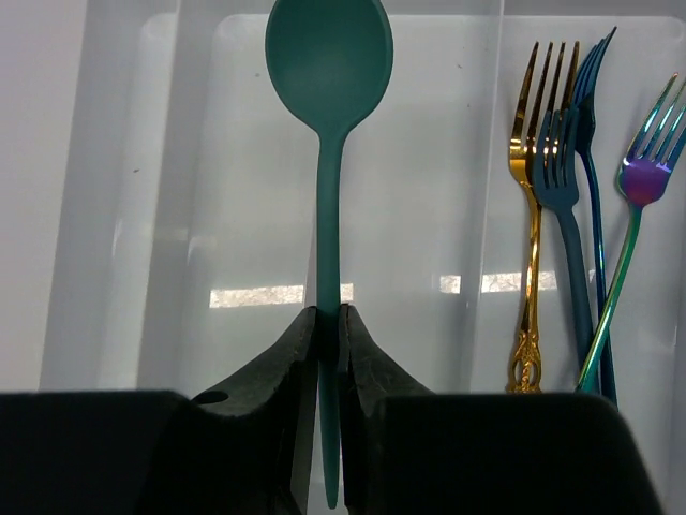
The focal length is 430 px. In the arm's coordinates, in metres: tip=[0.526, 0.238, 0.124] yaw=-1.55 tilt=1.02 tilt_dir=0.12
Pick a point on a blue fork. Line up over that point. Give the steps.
Blue fork: at (584, 86)
Going straight down, the gripper lands at: (330, 315)
Error right in the picture ~ 0.119 m
Error up in the picture ~ 0.115 m
Picture right, in the arm's axes = (cos(yaw), sin(yaw)) = (cos(-1.55), sin(-1.55)) = (0.021, -1.000)
Picture up, in the arm's axes = (-sin(yaw), cos(yaw)) = (1.000, 0.021)
Move = error right * picture right + error up * picture up = 0.119 * (0.021, -1.000) + 0.115 * (1.000, 0.021) = (0.117, -0.117) m
New position = tip + move = (0.526, 0.238) + (0.117, -0.117) = (0.643, 0.121) m
Length of the move = sqrt(0.117**2 + (-0.117)**2) = 0.165 m
Lined up to begin with (within 0.02 m)? 0.165 >= 0.02, so no
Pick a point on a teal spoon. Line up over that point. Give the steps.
Teal spoon: at (329, 47)
Going straight down, the gripper lands at: (330, 315)
Error right in the picture ~ 0.007 m
Error up in the picture ~ 0.081 m
Picture right, in the arm's axes = (cos(yaw), sin(yaw)) = (cos(-1.55), sin(-1.55)) = (0.021, -1.000)
Picture up, in the arm's axes = (-sin(yaw), cos(yaw)) = (1.000, 0.021)
Move = error right * picture right + error up * picture up = 0.007 * (0.021, -1.000) + 0.081 * (1.000, 0.021) = (0.081, -0.005) m
New position = tip + move = (0.526, 0.238) + (0.081, -0.005) = (0.607, 0.233) m
Length of the move = sqrt(0.081**2 + (-0.005)**2) = 0.081 m
Lined up to begin with (within 0.02 m)? 0.081 >= 0.02, so no
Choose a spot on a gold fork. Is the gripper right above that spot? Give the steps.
Gold fork: at (525, 364)
Going straight down, the gripper lands at: (330, 315)
Error right in the picture ~ 0.084 m
Error up in the picture ~ -0.026 m
Picture right, in the arm's axes = (cos(yaw), sin(yaw)) = (cos(-1.55), sin(-1.55)) = (0.021, -1.000)
Picture up, in the arm's axes = (-sin(yaw), cos(yaw)) = (1.000, 0.021)
Move = error right * picture right + error up * picture up = 0.084 * (0.021, -1.000) + (-0.026) * (1.000, 0.021) = (-0.024, -0.085) m
New position = tip + move = (0.526, 0.238) + (-0.024, -0.085) = (0.502, 0.153) m
Length of the move = sqrt((-0.024)**2 + (-0.085)**2) = 0.088 m
Lined up (within 0.02 m)? 0.088 >= 0.02, so no
